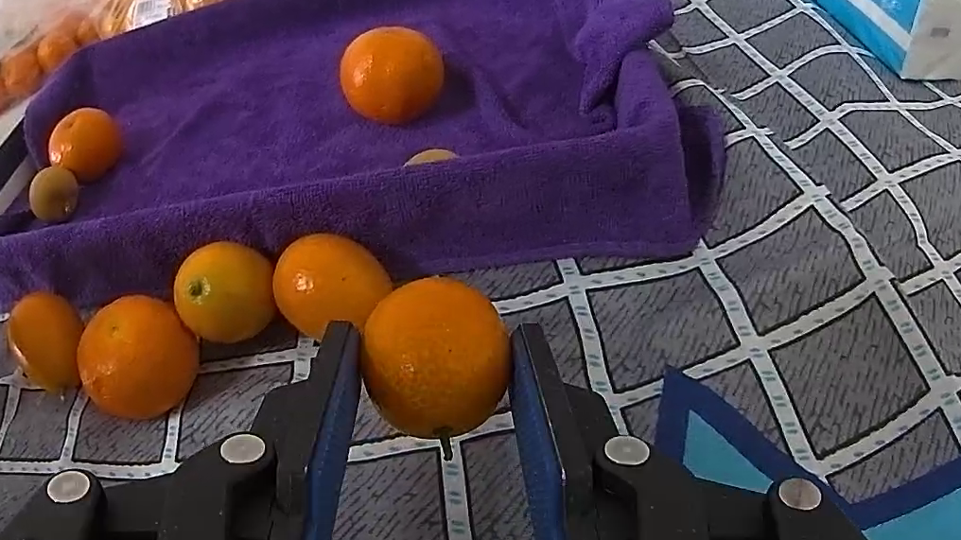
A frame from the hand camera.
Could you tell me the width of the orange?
A grasp on the orange requires a jaw opening of about 3 cm.
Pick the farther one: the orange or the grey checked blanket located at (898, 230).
Depth comparison of the orange and the grey checked blanket: the farther is the grey checked blanket.
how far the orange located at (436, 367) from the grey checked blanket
The real-world distance between the orange and the grey checked blanket is approximately 15 cm.
